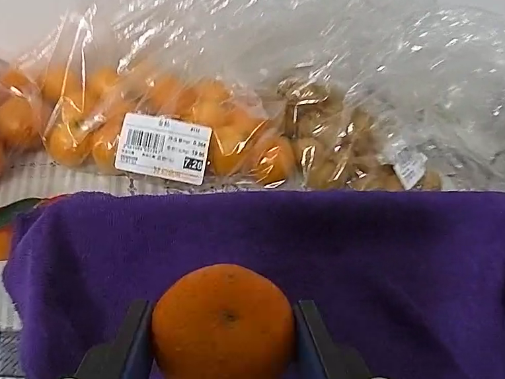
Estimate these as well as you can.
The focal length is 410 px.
Prompt: select left or right: which way must the barcode label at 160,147 move to be horizontally centred in the image?
1) right 2) left
Response: 1)

Prompt: Along the camera's depth axis, is the orange at 223,326 closer or farther than the barcode label?
1) farther 2) closer
Response: 2)

Prompt: To bring the barcode label over to the orange at 223,326, does the robot need to move it down or up in the image?
1) down 2) up
Response: 1)

Prompt: Would the gripper, opening to 6 cm, be wide enough for the barcode label?
1) No 2) Yes
Response: 2)

